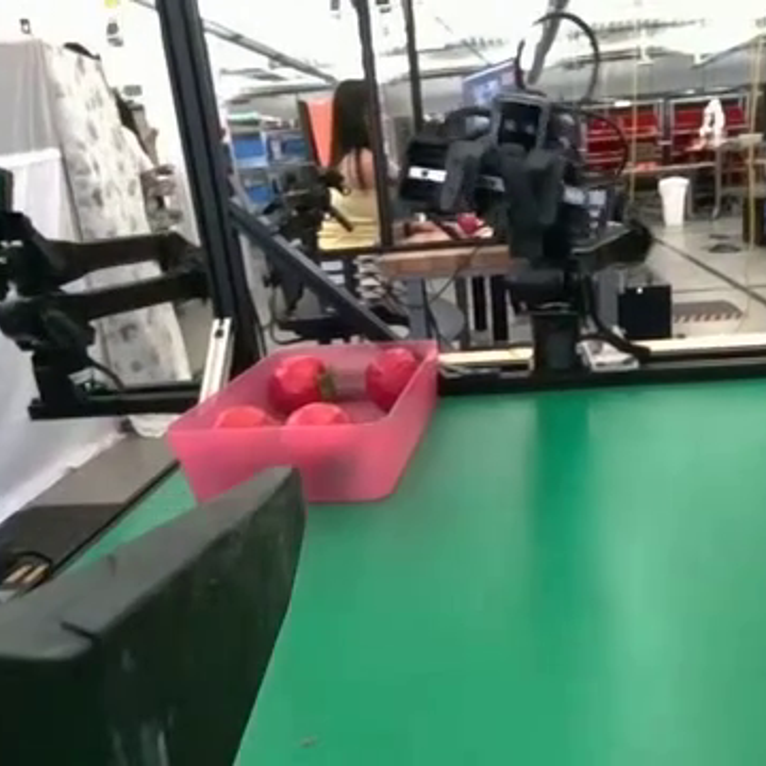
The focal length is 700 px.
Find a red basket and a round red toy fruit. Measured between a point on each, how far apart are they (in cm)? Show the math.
Red basket: at (350, 458), depth ≈ 54.2 cm
Round red toy fruit: at (392, 369), depth ≈ 72.2 cm
Offset in the image plane ≈ 7.4 cm
Depth offset = 72.2 − 54.2 = 18.0 cm
Total distance = √(offset in the image plane² + depth offset²) = √(7.4² + 18.0²) = 19.5 cm
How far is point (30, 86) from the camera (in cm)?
306.6
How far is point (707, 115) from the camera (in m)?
4.679
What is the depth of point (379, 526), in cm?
50.7
